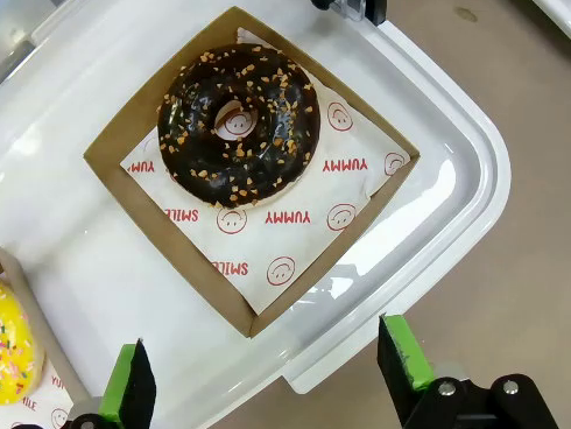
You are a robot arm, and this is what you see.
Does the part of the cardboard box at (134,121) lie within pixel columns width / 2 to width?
no
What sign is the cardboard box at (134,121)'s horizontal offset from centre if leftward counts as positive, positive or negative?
positive
